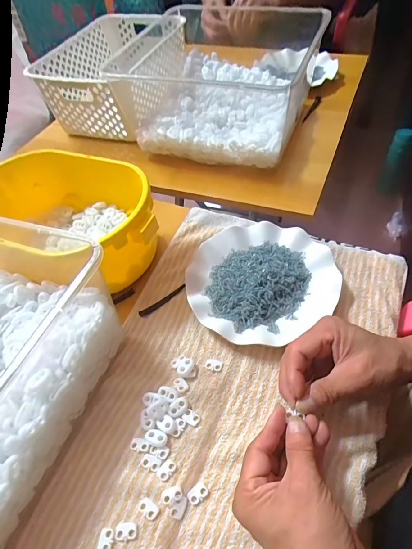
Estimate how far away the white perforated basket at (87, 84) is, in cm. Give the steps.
Edge pixels: (25, 74), (185, 20)
Physical size ≈ 34.9 cm
Apparent size = √((185 − 25)² + (74 − 20)²) = 169 px
Focal length ≈ 320 px
Depth = focal length × physical size / apparent size = 320 × 34.9 / 169 = 66.1 cm
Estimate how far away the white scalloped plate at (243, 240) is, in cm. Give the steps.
Edge pixels: (185, 284), (342, 284)
Physical size ≈ 19.8 cm
Apparent size = 342 − 185 = 157 px
Depth = focal length × physical size / apparent size = 320 × 19.8 / 157 = 40.4 cm
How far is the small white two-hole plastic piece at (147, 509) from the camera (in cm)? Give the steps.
Edge pixels: (140, 500), (156, 517)
Physical size ≈ 2.1 cm
Apparent size = √((156 − 140)² + (517 − 500)²) = 23 px
Depth = focal length × physical size / apparent size = 320 × 2.1 / 23 = 29.2 cm
